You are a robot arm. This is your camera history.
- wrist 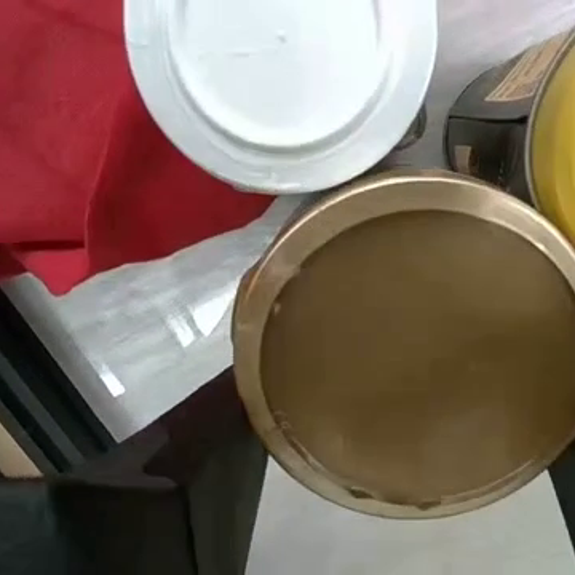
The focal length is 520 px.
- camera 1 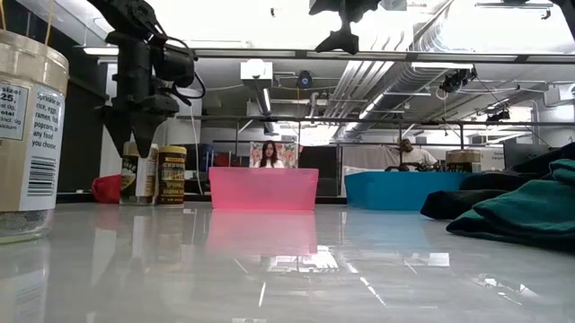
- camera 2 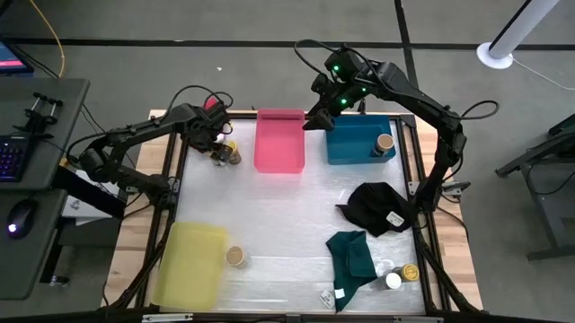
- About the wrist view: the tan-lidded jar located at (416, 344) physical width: 5.7 centimetres
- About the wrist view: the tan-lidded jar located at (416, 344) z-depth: 8.2 centimetres
